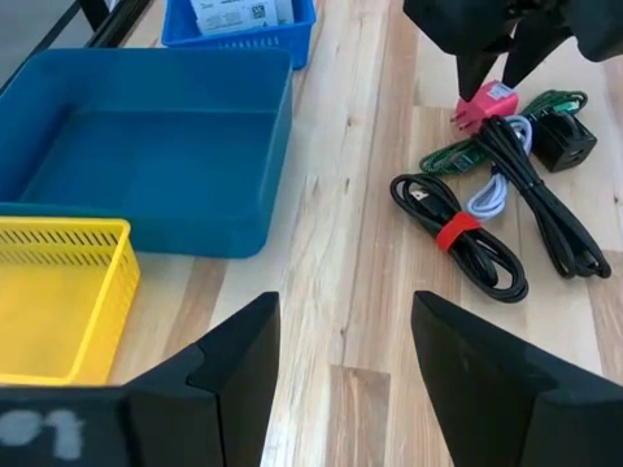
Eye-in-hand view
Going by the picture, should the pink plug be shifted right or left to make it more off-centre? Right
Pushing it toward the image centre, which direction does the yellow basket at pixel (16, 286) go: right or left? Right
If you cut the photo in half but wanted to keep the pink plug, which half would you throw away, right or left? Left
Is the pixel column number of the yellow basket at pixel (16, 286) lower than that of the image's centre column? Yes
